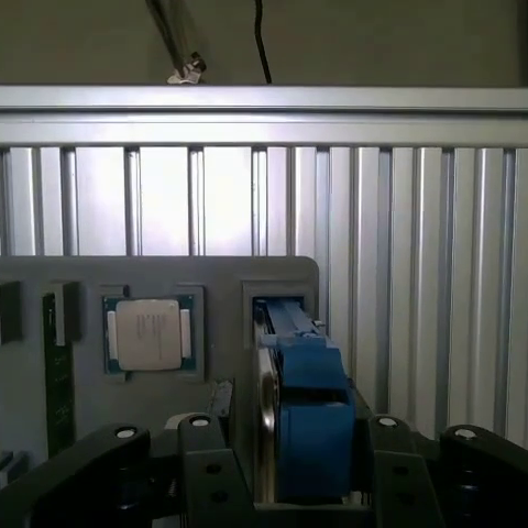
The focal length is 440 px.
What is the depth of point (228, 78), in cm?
103.3
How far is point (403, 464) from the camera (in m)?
0.089
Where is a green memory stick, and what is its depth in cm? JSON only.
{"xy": [56, 375], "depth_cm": 25.2}
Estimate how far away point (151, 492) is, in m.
0.103
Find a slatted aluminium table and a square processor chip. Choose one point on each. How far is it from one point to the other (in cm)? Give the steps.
Slatted aluminium table: at (449, 276), depth ≈ 27.9 cm
Square processor chip: at (149, 333), depth ≈ 25.4 cm
Offset across the image ≈ 19.0 cm
Depth offset = 27.9 - 25.4 = 2.5 cm
Straight-line distance = √(offset across the image² + depth offset²) = √(19.0² + 2.5²) = 19.2 cm
